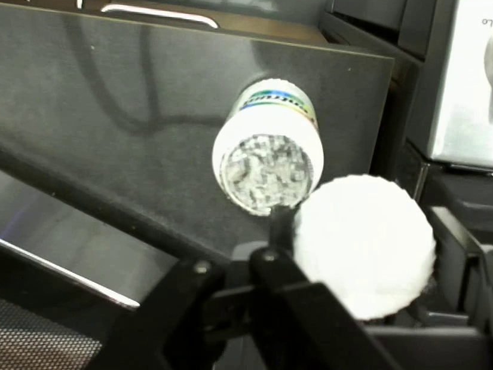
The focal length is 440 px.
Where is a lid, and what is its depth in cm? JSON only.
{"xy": [366, 250], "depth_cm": 16.0}
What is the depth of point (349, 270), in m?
0.16
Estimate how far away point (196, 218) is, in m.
0.33
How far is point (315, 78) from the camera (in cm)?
28.1
